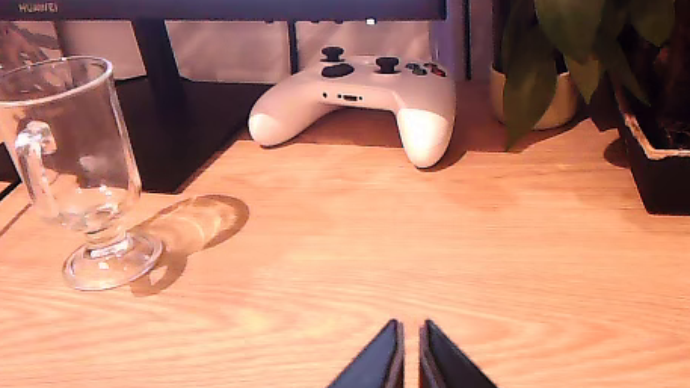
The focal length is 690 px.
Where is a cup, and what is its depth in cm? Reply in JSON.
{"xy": [55, 110], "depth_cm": 32.7}
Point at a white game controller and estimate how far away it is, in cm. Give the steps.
Pixel: (417, 91)
Edge pixels: (268, 92), (454, 117)
Span in pixels = √((454 − 268)² + (117 − 92)²) = 188 px
Physical span ≈ 14.7 cm
Distance = focal length × physical span / span in pixels = 690 × 14.7 / 188 = 54.0 cm
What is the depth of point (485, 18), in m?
0.592
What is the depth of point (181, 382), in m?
0.309
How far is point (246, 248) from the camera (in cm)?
39.9
